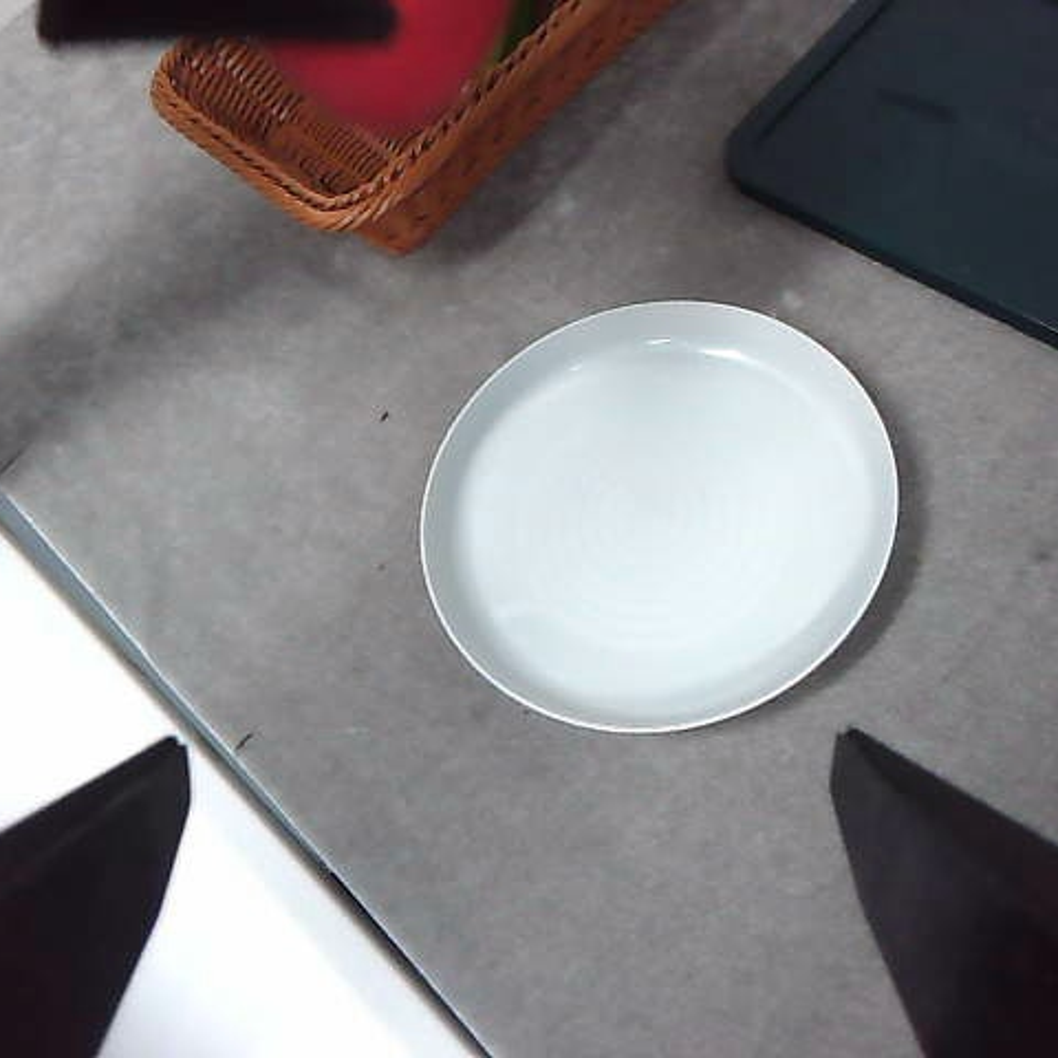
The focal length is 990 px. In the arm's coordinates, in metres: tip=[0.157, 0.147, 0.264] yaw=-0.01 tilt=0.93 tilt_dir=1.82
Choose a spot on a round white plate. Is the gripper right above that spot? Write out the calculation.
Round white plate: pixel (657, 516)
Spot straight below the gripper: (748, 968)
Gap right in the picture ≈ -0.016 m
Gap up in the picture ≈ 0.165 m
Picture right, in the arm's axes = (cos(yaw), sin(yaw)) = (cos(-0.01), sin(-0.01)) = (1.000, -0.010)
Picture up, in the arm's axes = (-sin(yaw), cos(yaw)) = (0.010, 1.000)
Move = gap right × picture right + gap up × picture up = -0.016 × (1.000, -0.010) + 0.165 × (0.010, 1.000) = (-0.014, 0.165) m
New position = tip + move = (0.157, 0.147) + (-0.014, 0.165) = (0.143, 0.312) m
Distance to move = √((-0.014)² + 0.165²) = 0.166 m
Lined up (within 0.02 m)? 0.166 ≥ 0.02, so no
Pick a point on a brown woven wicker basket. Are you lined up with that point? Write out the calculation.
Brown woven wicker basket: pixel (437, 159)
Spot straight below the gripper: (748, 968)
Gap right in the picture ≈ -0.092 m
Gap up in the picture ≈ 0.325 m
Picture right, in the arm's axes = (cos(yaw), sin(yaw)) = (cos(-0.01), sin(-0.01)) = (1.000, -0.010)
Picture up, in the arm's axes = (-sin(yaw), cos(yaw)) = (0.010, 1.000)
Move = gap right × picture right + gap up × picture up = -0.092 × (1.000, -0.010) + 0.325 × (0.010, 1.000) = (-0.089, 0.326) m
New position = tip + move = (0.157, 0.147) + (-0.089, 0.326) = (0.068, 0.473) m
Distance to move = √((-0.089)² + 0.326²) = 0.338 m
Lined up (within 0.02 m)? 0.338 ≥ 0.02, so no
